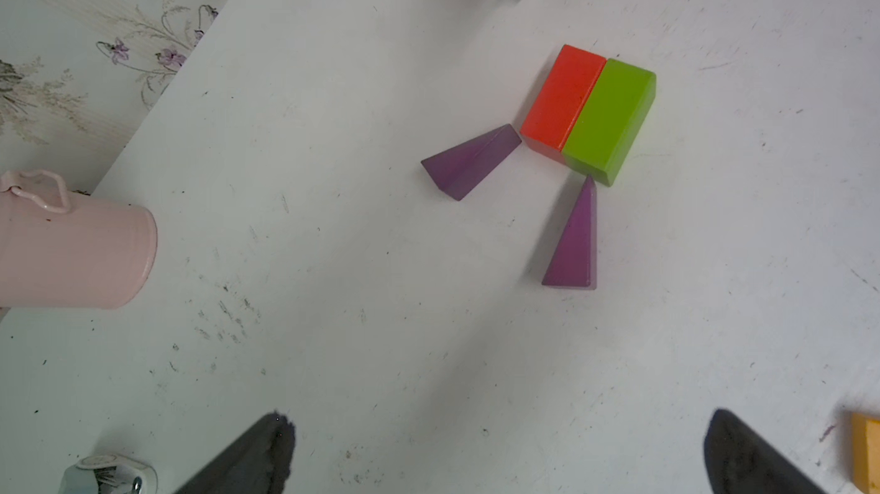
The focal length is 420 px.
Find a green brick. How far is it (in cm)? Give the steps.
Pixel: (610, 120)
Opposite edges: (584, 173), (636, 67)
Size in the image = sqrt((636 - 584)^2 + (173 - 67)^2) = 118 px
Physical size ≈ 6.3 cm
Distance = focal length * physical size / size in the image = 420 * 6.3 / 118 = 22.4 cm
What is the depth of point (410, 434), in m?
0.26
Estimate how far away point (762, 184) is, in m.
0.23
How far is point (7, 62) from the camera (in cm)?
36.2
